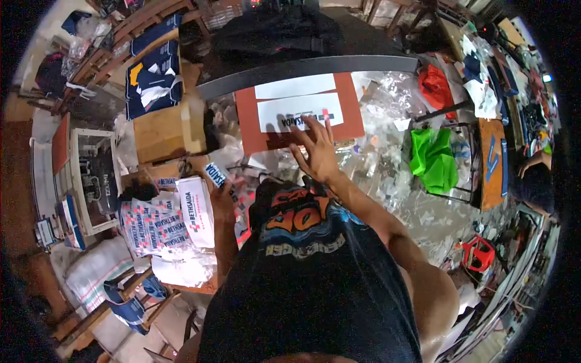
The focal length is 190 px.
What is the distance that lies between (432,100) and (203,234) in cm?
172.6

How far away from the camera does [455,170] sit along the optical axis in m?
1.167

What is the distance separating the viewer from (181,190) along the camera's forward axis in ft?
2.163

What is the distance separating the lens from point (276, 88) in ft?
1.764

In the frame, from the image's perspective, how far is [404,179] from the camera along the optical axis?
133.4 cm

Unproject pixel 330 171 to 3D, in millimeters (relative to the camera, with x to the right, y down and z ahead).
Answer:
(117, -12, 442)

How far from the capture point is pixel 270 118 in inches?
21.52

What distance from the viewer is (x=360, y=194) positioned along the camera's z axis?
0.422 meters

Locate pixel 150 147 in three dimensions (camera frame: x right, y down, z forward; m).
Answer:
(-0.745, -0.160, 0.848)

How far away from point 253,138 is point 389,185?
1.271 meters

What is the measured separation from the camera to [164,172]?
0.692 metres

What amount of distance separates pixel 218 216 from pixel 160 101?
29.06 inches

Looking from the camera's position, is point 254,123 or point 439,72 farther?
point 439,72

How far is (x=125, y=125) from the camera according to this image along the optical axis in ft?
4.691

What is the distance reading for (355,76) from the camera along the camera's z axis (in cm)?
137.7

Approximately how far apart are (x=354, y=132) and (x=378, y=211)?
269 millimetres

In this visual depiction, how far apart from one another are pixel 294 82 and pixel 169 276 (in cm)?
105.3

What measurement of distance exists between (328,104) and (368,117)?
0.960m

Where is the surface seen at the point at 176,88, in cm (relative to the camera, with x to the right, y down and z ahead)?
(-52.6, -43.6, 74.3)

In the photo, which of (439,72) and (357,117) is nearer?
(357,117)
